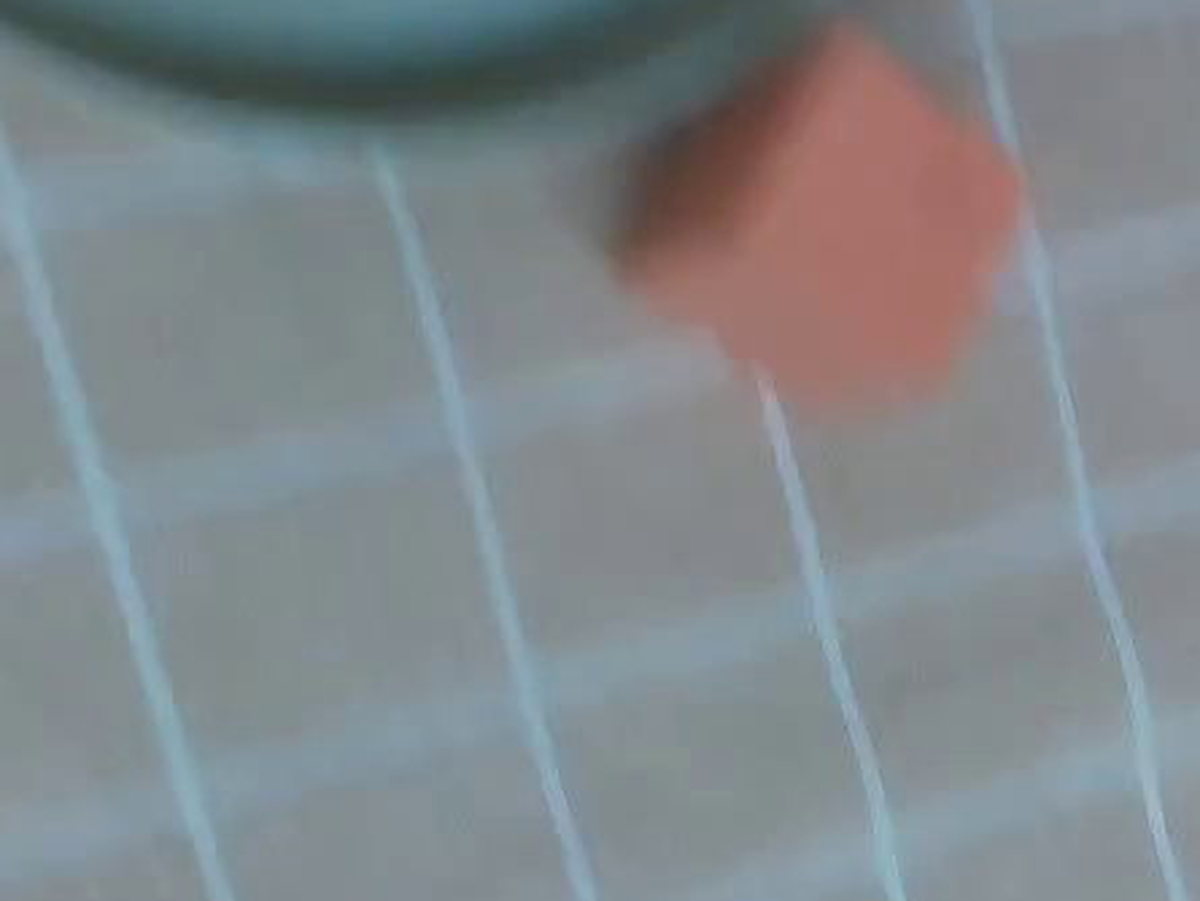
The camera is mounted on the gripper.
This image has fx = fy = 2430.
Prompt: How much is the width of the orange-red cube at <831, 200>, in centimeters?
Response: Approximately 4.5 cm

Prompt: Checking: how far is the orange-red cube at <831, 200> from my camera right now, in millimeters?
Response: Approximately 307 mm

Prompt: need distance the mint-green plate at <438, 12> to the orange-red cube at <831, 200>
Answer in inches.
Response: Approximately 2.3 in

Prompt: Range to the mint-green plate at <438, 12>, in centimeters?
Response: Approximately 31.8 cm

